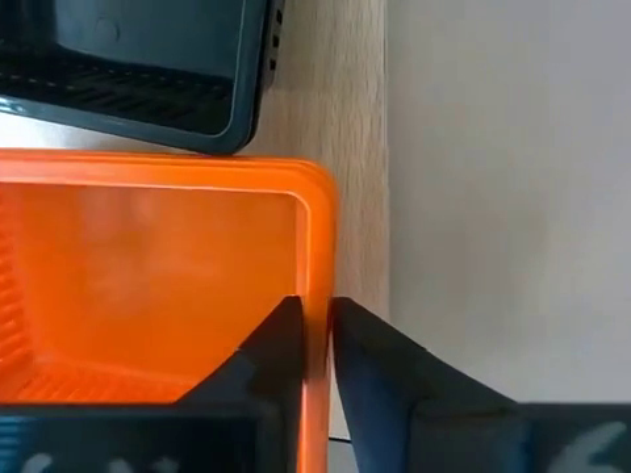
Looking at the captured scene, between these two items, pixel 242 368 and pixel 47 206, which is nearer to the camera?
pixel 242 368

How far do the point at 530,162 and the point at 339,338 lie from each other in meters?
0.129

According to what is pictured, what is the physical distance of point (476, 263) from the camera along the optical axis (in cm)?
19.8

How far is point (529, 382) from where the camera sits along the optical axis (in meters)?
0.211

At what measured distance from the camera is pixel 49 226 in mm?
159

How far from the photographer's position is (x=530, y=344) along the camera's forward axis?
0.205 metres

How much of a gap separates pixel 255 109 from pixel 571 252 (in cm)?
15.6

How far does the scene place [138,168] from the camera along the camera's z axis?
88 millimetres

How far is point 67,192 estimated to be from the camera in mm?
153

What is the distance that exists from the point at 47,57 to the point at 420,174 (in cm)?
16.5

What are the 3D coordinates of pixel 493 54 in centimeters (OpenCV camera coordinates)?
(6.8, -7.0, 16.9)

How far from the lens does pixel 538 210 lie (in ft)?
0.605

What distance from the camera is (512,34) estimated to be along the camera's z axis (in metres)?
0.165

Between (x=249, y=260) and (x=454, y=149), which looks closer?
(x=249, y=260)

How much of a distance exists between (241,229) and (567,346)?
158 mm

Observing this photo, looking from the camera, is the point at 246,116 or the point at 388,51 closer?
the point at 246,116

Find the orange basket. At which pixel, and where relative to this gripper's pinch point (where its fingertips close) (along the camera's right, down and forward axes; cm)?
(93, 277), offset (-9.1, -0.3, 5.6)

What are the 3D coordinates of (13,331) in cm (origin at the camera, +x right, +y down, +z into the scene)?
(-12.5, 4.0, 16.5)
